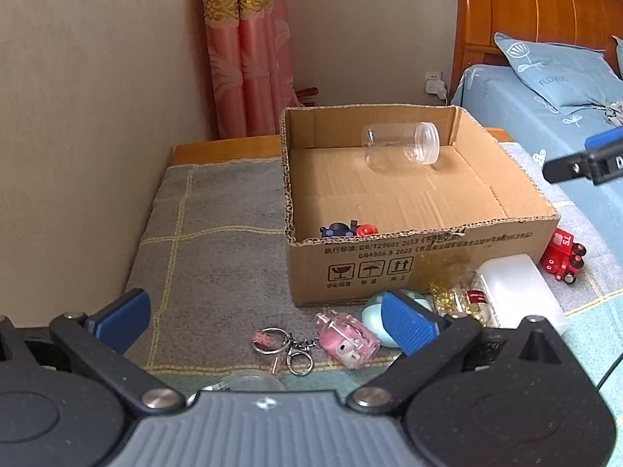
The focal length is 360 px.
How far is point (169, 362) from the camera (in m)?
0.264
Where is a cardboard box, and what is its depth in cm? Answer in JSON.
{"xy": [464, 211], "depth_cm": 34.8}
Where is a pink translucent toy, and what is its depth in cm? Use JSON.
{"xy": [346, 339], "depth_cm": 24.4}
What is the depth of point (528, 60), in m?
0.964
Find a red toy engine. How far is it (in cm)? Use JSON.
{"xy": [563, 257], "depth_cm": 26.9}
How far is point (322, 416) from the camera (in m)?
0.055
